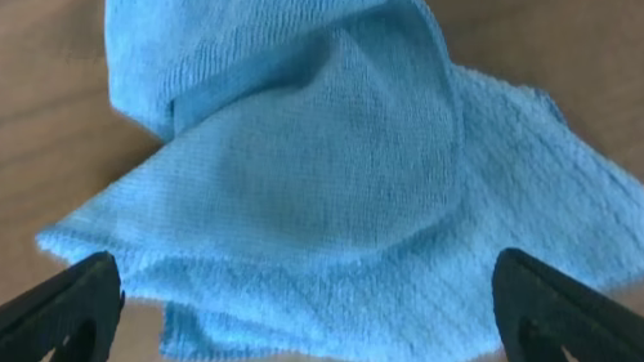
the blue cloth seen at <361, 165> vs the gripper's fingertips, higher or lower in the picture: Higher.
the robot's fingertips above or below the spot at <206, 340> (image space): Above.
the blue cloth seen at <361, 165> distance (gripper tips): 0.05m.
